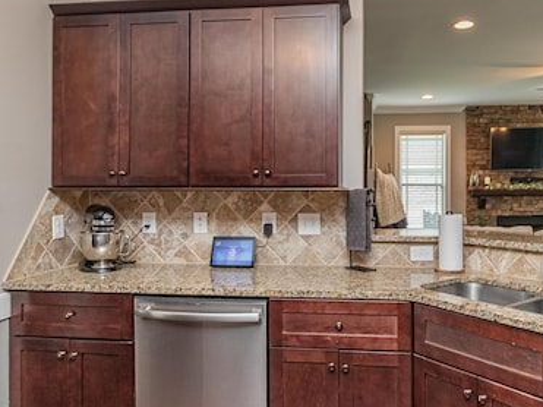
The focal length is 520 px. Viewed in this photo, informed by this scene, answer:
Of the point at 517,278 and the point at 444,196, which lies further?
the point at 444,196

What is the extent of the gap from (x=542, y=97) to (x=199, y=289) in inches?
285

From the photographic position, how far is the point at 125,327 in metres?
2.43

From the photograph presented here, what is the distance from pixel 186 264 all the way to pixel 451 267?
4.87 feet

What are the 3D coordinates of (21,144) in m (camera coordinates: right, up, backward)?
(-1.21, 0.29, -2.51)

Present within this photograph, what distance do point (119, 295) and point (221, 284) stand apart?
0.47 m

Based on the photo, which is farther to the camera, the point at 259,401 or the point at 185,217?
the point at 185,217

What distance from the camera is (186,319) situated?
2.36 meters

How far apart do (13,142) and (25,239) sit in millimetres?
476

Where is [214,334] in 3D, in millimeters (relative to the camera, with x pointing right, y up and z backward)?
(-255, -586, -2360)

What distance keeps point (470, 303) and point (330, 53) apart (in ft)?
4.35

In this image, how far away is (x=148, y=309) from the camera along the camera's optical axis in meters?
2.39

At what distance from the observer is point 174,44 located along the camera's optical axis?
2.63 metres

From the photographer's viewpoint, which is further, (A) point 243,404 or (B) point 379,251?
(B) point 379,251

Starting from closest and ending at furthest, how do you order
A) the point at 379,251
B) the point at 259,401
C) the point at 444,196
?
the point at 259,401
the point at 379,251
the point at 444,196

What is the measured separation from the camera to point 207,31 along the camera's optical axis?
261 centimetres

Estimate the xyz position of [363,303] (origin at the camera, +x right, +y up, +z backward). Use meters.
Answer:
(0.41, -0.44, -2.29)

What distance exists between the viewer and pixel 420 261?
2.87 meters

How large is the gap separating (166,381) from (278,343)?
0.55 meters

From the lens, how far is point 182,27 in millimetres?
2623

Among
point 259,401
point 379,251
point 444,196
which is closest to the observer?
point 259,401

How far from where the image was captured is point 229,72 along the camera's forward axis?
2608 mm

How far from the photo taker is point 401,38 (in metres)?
4.82
